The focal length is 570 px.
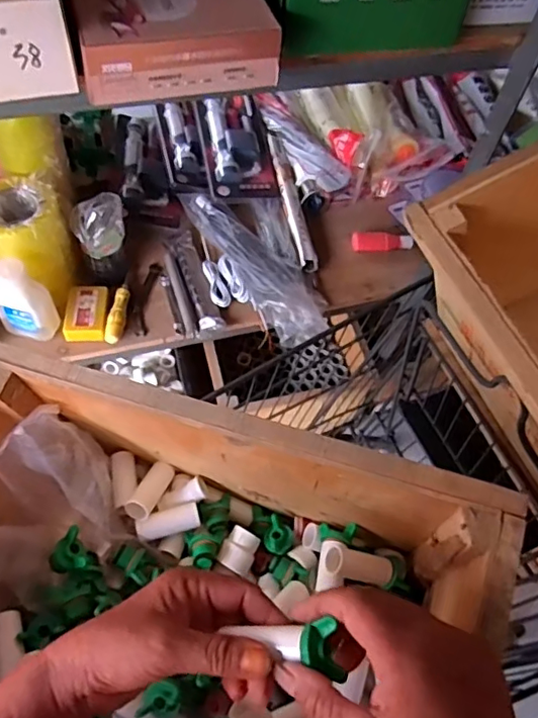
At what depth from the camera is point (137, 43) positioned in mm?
511

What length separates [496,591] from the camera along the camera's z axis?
13.12 inches

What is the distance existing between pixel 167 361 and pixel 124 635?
3.380 ft

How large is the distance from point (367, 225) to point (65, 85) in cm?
74.5

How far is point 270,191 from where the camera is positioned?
3.865 ft

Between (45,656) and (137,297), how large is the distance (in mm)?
764

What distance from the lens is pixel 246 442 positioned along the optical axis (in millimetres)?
386

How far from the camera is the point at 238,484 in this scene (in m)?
0.512

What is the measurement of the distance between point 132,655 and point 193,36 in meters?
0.508

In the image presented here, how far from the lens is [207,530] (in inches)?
20.63

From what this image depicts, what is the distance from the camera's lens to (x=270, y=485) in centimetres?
49.0

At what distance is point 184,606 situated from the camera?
0.340 m

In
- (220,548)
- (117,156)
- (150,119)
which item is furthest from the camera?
(150,119)

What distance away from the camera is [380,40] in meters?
0.627

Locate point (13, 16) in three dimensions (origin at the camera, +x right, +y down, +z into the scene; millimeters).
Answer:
(-212, -284, 474)

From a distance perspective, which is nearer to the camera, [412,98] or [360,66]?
[360,66]

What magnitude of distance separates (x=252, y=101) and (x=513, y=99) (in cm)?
68.9

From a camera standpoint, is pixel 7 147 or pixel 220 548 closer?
pixel 220 548

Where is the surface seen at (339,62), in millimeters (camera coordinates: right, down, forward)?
(79, -334, 643)

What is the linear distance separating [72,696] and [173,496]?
232mm

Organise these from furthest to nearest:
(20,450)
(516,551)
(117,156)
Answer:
(117,156), (20,450), (516,551)

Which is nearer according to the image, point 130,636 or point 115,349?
point 130,636

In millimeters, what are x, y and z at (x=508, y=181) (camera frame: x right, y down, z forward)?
(211, -157, 504)
